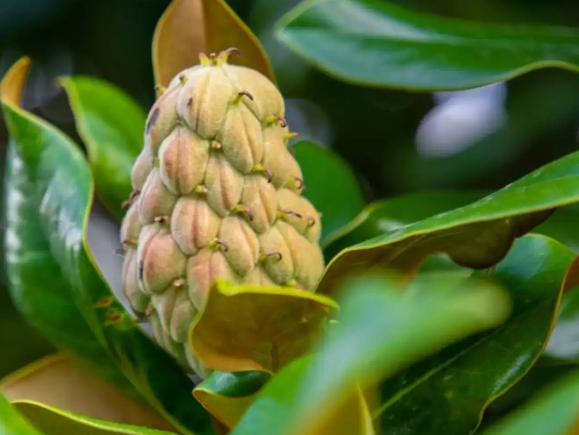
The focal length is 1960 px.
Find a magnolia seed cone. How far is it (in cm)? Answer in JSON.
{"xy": [214, 200], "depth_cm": 53.0}
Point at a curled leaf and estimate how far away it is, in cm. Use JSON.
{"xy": [255, 327], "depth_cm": 50.0}
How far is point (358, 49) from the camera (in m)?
0.611
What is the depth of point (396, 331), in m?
0.351
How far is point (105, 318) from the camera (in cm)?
56.4
